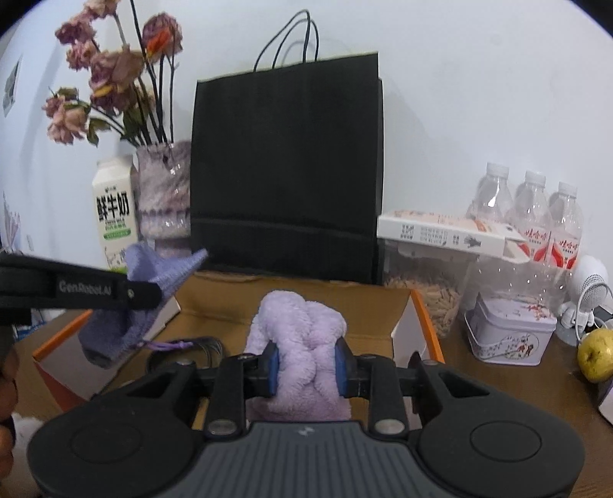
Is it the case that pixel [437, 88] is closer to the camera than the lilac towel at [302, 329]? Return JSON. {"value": false}
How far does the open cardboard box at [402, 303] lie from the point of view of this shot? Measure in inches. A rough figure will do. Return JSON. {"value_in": 12}
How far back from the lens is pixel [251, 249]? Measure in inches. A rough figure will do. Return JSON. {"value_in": 14}
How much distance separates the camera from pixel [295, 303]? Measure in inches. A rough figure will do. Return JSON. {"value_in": 6}
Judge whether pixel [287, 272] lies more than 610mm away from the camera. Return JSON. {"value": false}
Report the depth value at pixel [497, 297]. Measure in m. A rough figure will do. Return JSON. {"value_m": 0.30}
